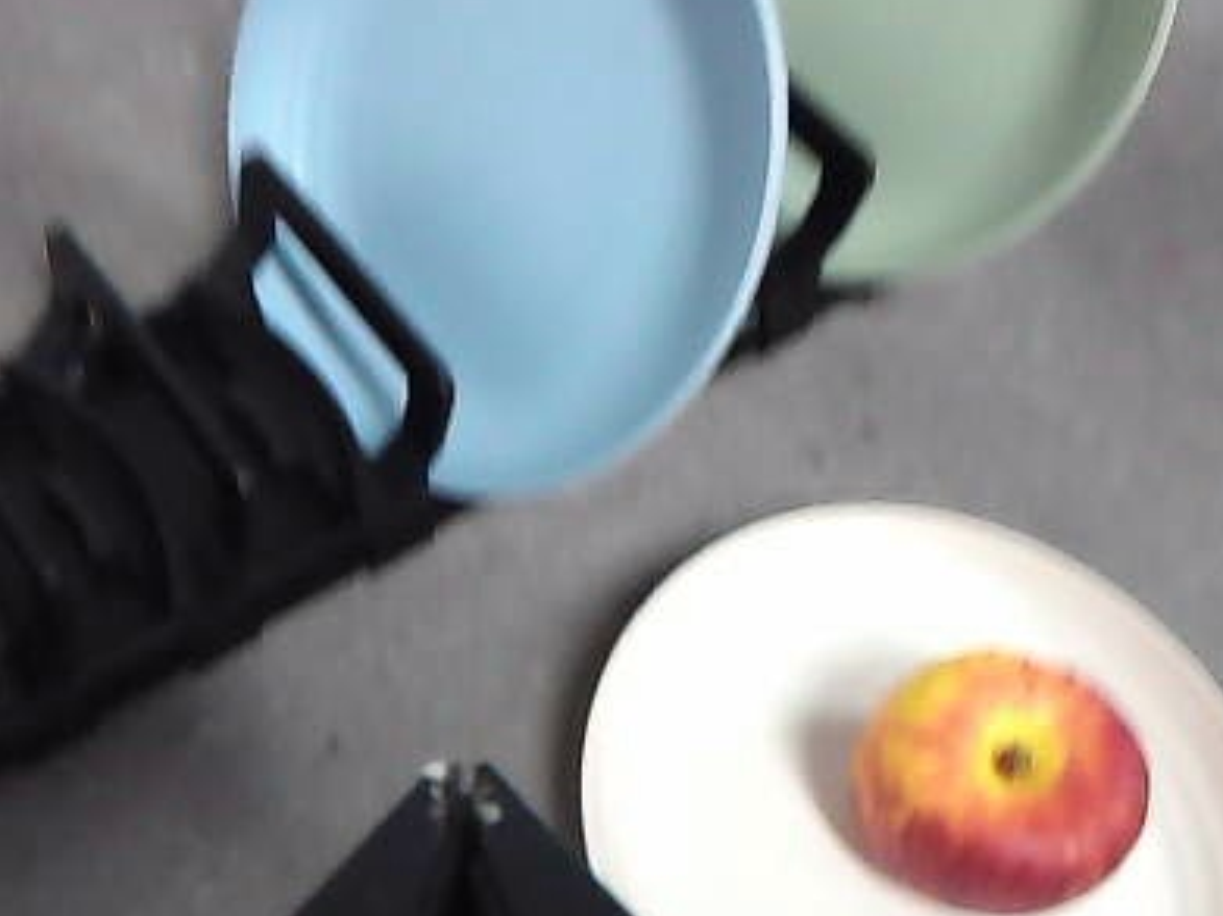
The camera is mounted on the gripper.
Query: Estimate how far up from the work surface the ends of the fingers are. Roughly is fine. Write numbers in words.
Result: twenty-six centimetres
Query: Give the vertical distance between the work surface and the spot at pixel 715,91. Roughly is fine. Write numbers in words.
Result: fourteen centimetres
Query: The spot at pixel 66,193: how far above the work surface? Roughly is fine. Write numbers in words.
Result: zero centimetres
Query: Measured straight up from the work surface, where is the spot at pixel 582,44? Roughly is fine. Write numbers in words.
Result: twelve centimetres
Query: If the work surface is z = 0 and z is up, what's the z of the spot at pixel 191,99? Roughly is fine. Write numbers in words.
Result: zero centimetres
